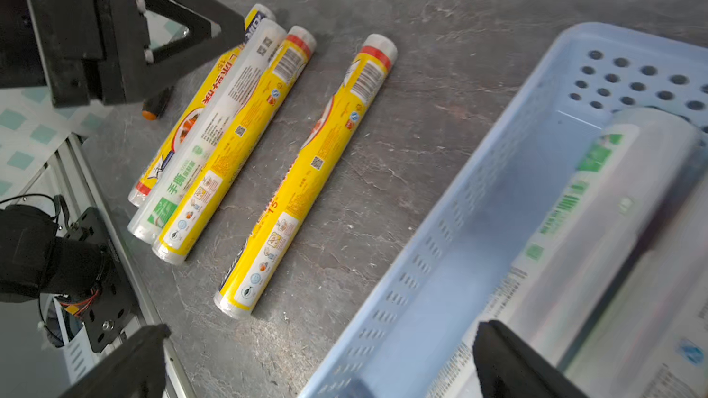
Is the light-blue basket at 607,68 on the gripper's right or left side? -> right
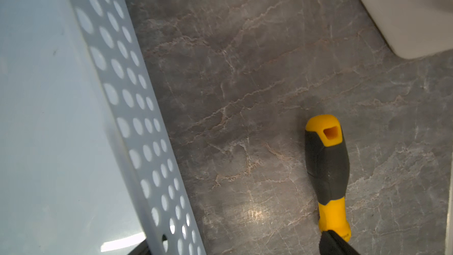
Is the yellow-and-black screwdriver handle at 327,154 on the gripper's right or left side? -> right
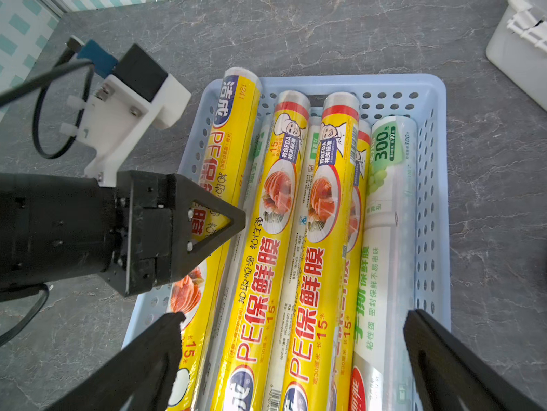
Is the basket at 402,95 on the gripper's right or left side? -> right
